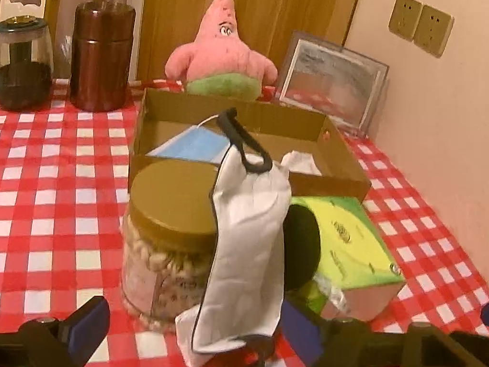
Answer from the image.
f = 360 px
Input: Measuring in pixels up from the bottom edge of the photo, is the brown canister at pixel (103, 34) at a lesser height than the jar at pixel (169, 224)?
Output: no
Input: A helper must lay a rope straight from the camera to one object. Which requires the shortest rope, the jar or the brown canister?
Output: the jar
